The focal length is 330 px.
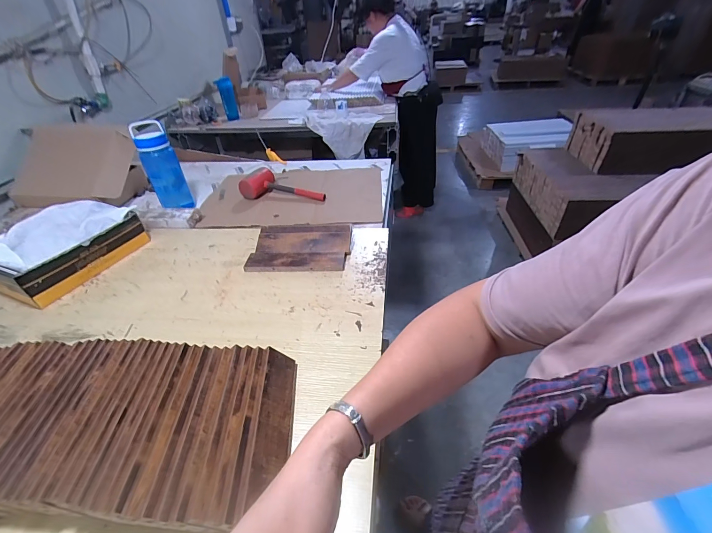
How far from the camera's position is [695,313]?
164 mm

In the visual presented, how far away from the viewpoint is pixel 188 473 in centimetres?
41.2

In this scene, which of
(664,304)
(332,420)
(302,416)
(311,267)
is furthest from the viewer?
(311,267)

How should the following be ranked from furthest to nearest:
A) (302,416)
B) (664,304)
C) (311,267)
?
(311,267), (302,416), (664,304)

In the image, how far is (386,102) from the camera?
2.204 metres

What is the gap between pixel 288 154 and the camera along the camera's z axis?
102.46 inches

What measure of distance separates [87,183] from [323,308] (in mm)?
1189

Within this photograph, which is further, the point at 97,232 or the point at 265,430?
the point at 97,232

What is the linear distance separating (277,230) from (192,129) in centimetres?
173.4

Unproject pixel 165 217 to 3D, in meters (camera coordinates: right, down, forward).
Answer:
(-0.617, -0.159, 1.059)

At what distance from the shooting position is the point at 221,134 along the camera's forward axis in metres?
2.254

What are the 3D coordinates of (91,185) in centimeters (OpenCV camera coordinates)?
(-102.6, -31.6, 127.2)

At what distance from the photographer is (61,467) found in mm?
427

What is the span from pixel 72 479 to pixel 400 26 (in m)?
2.639

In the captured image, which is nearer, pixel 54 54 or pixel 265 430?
pixel 265 430

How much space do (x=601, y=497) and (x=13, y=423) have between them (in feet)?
2.339

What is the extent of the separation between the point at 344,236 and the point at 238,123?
5.842 ft

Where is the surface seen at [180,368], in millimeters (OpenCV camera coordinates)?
(-287, 167, 537)

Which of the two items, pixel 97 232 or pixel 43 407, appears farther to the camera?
pixel 97 232

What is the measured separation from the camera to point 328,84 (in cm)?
235.9

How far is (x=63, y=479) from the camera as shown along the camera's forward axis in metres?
0.415

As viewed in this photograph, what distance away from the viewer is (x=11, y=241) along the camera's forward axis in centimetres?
81.4

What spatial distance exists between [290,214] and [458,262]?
1.506 metres
